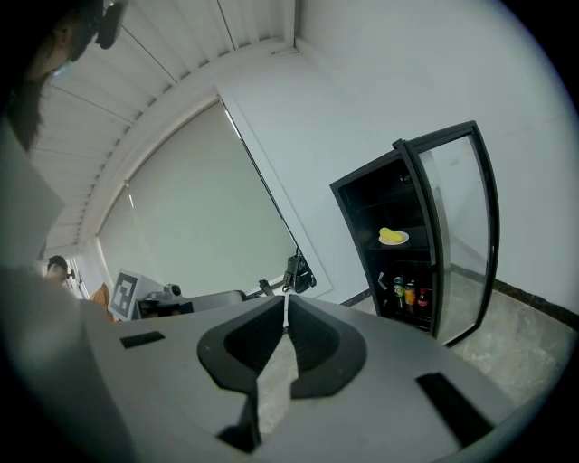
Point 350,250 appears at a camera distance of 108.7 cm.
The segment joining point 350,250 and point 341,157 has a length of 78.1 cm.
Point 290,278 lies at roughly 121.8 cm from the camera.
The depth of point 341,157 is 101.2 cm.
In this image, the depth of point 318,156 is roughly 101.6 cm.
The camera is separated from point 356,271 by 110.5 cm.
Seen from the camera, point 215,112 lies at a depth of 114.3 cm.
